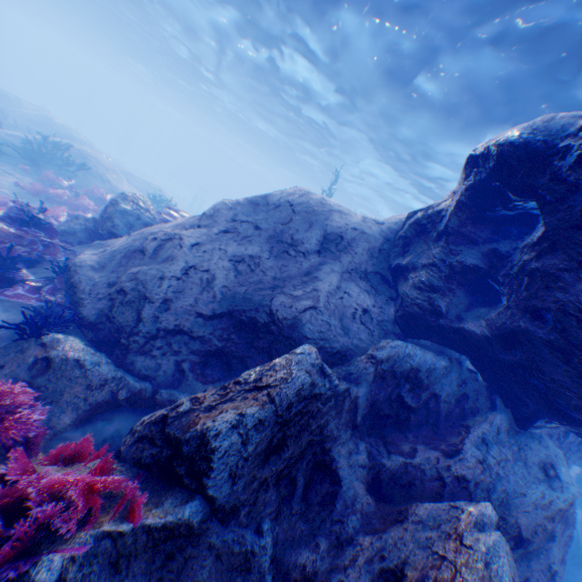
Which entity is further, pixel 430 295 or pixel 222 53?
pixel 222 53

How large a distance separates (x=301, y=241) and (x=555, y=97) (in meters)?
9.57

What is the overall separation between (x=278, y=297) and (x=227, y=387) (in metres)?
1.79

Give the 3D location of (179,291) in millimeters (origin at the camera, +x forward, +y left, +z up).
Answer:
(4832, 1850, -8)

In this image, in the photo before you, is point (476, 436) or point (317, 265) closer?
point (476, 436)

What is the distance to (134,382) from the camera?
4.36 m

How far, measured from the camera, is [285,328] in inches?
177

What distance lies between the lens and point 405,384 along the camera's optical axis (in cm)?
420

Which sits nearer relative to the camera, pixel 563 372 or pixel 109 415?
pixel 563 372

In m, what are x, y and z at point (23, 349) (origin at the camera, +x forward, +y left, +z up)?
(4.00, 3.68, -0.81)

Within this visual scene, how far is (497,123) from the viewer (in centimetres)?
1088

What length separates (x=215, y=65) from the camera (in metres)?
21.9

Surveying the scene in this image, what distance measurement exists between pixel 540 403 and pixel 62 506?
5.26 m

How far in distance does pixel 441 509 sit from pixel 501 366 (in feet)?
7.23

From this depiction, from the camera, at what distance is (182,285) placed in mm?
4871

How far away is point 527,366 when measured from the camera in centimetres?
374

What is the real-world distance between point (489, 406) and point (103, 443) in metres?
5.39

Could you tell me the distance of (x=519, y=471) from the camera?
12.3ft

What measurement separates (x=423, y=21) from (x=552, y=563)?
42.3 ft

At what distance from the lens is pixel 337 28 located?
438 inches

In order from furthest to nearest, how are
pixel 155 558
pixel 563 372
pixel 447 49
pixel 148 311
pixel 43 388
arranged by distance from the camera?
pixel 447 49
pixel 148 311
pixel 43 388
pixel 563 372
pixel 155 558

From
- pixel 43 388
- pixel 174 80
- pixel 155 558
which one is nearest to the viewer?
pixel 155 558

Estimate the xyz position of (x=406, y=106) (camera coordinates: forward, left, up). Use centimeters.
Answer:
(1317, -521, 834)
